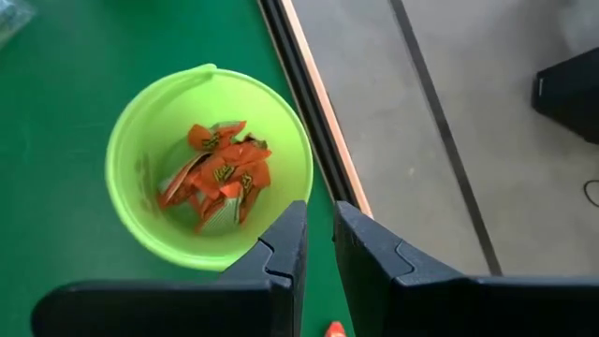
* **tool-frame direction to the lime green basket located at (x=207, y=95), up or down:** up
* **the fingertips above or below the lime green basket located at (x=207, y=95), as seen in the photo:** below
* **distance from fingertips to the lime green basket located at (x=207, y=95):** 7.6 inches
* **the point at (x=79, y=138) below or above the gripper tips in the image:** above
